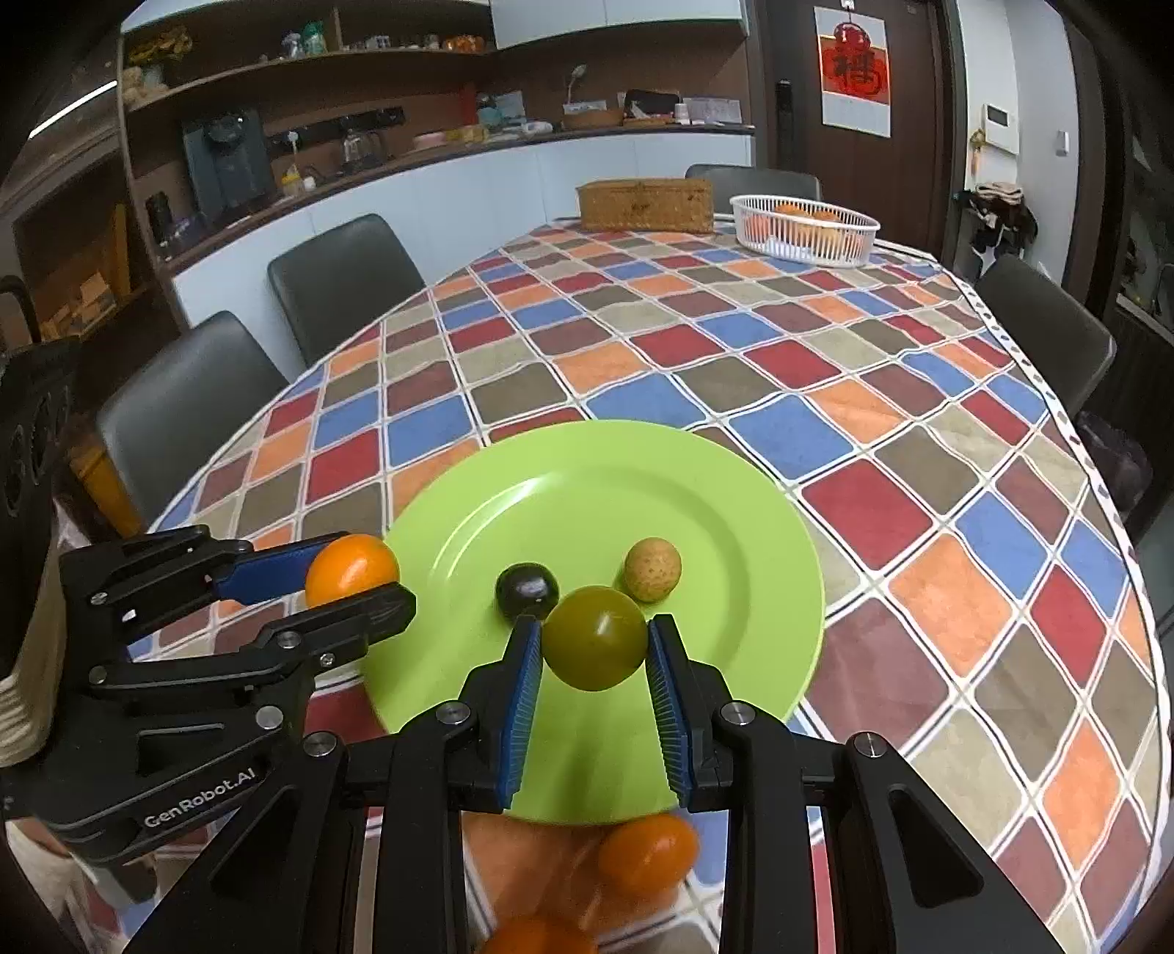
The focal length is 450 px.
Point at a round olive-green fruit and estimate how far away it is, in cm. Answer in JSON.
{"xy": [596, 648], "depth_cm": 10.9}
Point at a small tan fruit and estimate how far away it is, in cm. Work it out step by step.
Location: (651, 560)
Edges: (628, 552), (673, 588)
Size in the image = √((673 − 628)² + (588 − 552)²) = 58 px
Physical size ≈ 2.5 cm
Distance = focal length × physical size ÷ size in the image = 450 × 2.5 ÷ 58 = 19.4 cm
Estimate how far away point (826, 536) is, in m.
0.22
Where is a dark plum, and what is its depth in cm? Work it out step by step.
Location: (527, 589)
Edges: (494, 598), (558, 586)
Size in the image = √((558 − 494)² + (598 − 586)²) = 65 px
Physical size ≈ 2.9 cm
Distance = focal length × physical size ÷ size in the image = 450 × 2.9 ÷ 65 = 20.1 cm
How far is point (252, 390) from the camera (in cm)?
64.5
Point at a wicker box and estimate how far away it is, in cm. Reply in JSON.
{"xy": [644, 204], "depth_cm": 69.7}
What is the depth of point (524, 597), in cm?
19.0
